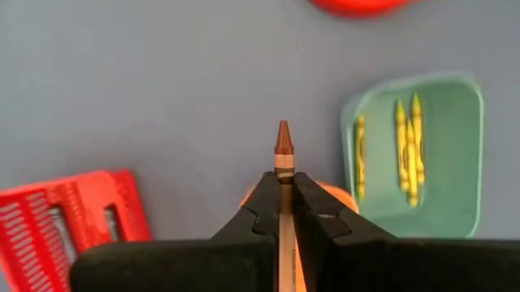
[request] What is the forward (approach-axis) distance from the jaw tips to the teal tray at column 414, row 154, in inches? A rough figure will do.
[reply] 6 inches
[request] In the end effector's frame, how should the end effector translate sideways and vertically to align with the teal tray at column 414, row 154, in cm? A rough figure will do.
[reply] right 14 centimeters / down 4 centimeters
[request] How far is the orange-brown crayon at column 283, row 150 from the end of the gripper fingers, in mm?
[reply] 18 millimeters
